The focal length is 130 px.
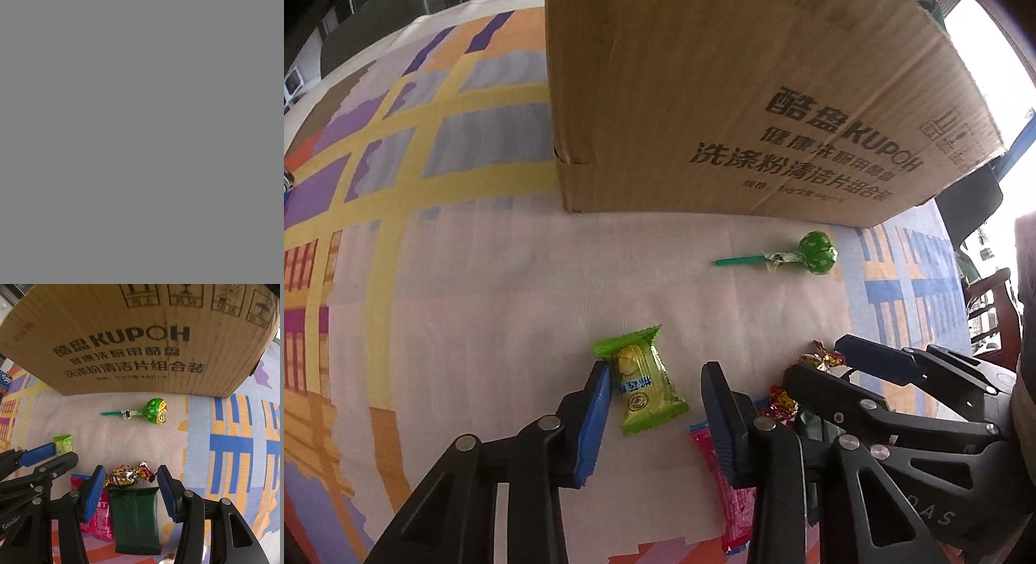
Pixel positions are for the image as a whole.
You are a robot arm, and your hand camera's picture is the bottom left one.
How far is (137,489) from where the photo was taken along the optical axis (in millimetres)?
116

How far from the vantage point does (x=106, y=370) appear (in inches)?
4.46

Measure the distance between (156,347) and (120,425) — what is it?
9.5cm

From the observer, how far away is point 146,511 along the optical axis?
10.6 cm

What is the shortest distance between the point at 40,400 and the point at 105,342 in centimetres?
20.8

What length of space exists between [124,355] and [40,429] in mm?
190

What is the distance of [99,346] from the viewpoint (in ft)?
0.268

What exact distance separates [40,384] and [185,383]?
0.911ft

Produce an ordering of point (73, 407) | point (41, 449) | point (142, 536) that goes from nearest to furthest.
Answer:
point (142, 536), point (41, 449), point (73, 407)

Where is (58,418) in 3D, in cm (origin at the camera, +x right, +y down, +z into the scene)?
(-12.2, -1.0, 17.4)

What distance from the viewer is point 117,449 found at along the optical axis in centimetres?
14.3

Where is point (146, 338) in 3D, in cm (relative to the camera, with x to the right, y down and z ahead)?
(0.5, -5.5, 7.3)

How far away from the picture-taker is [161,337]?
2.74 inches

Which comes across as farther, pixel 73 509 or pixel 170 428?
pixel 170 428

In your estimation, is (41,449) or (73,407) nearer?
(41,449)

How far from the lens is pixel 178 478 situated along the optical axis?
0.122 meters

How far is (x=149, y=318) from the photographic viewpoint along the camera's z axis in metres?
0.057
